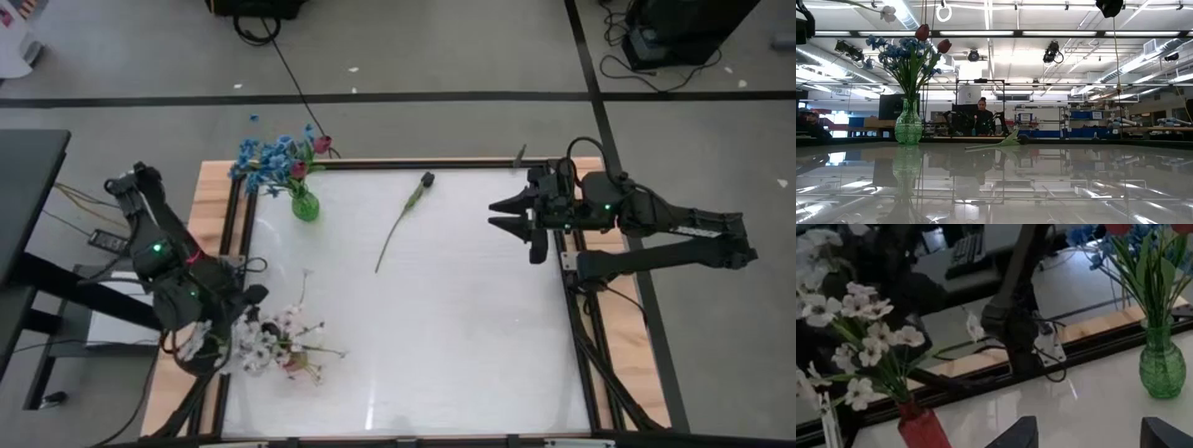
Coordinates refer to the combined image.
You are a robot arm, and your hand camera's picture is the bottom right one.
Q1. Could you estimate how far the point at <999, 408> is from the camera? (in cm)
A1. about 72.3 cm

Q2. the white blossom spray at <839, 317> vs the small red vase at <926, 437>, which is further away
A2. the small red vase

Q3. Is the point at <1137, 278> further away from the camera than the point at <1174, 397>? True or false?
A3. false

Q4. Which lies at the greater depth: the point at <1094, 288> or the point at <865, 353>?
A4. the point at <1094, 288>

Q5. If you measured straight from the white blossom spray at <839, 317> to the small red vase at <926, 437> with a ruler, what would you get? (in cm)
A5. about 22.6 cm

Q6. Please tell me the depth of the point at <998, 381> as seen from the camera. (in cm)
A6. about 77.7 cm

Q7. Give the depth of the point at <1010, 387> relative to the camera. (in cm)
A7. about 77.2 cm

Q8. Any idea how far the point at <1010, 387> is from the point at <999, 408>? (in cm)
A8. about 6.2 cm

